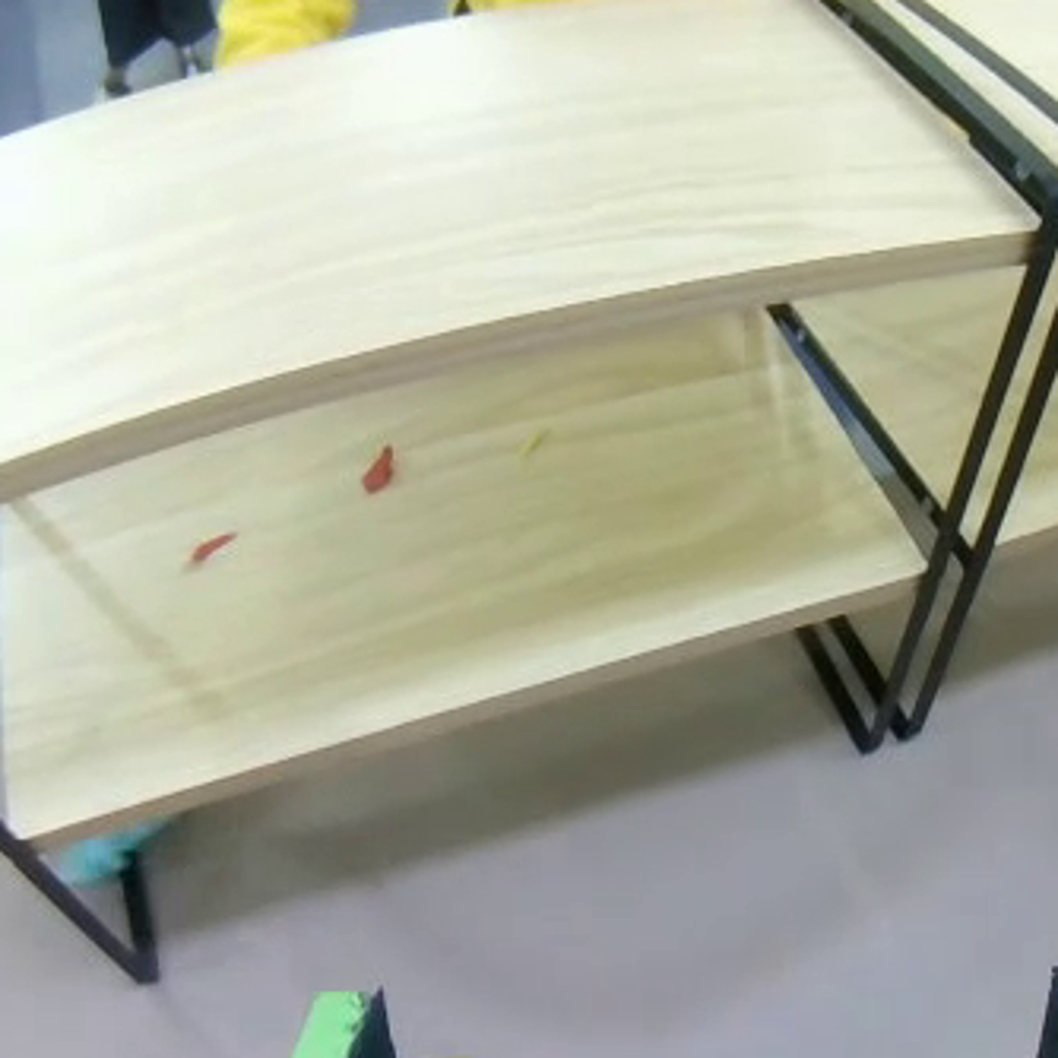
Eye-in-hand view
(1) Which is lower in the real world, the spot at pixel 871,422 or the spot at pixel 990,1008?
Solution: The spot at pixel 990,1008.
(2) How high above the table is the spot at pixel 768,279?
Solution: 0.335 metres.
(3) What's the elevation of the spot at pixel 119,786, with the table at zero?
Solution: 0.161 metres.
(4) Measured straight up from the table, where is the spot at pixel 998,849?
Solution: 0.000 metres.
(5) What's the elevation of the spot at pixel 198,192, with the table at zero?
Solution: 0.338 metres.
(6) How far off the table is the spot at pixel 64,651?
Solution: 0.160 metres.
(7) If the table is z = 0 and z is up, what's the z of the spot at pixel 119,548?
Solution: 0.159 metres.
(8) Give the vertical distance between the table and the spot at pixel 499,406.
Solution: 0.158 metres.
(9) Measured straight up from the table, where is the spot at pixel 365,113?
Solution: 0.339 metres.
